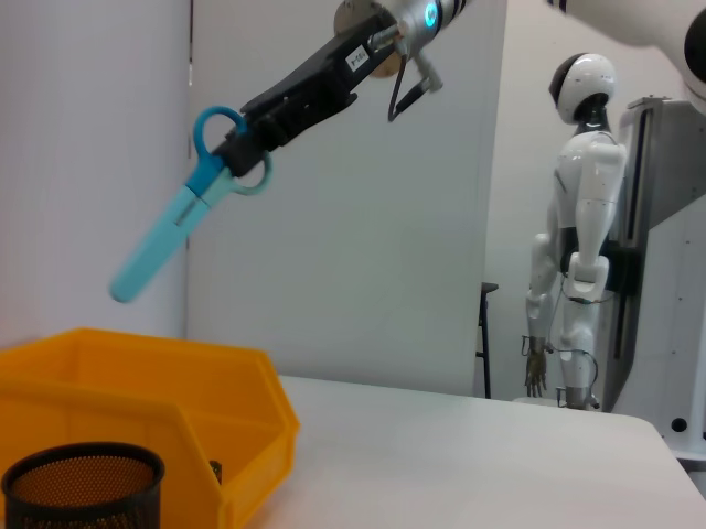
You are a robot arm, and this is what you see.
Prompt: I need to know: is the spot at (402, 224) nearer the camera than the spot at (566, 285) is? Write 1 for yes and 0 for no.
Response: 1

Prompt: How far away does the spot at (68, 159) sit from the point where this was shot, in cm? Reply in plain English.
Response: It's roughly 65.1 cm from the lens.

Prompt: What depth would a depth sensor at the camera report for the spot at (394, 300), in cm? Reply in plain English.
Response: 89.5 cm from the camera.

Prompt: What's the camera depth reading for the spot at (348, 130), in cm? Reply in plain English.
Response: Looks like 87.7 cm.

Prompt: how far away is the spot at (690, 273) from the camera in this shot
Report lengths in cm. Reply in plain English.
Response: About 192.8 cm.

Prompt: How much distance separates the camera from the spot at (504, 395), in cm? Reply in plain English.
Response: The camera is 279.0 cm from the spot at (504, 395).

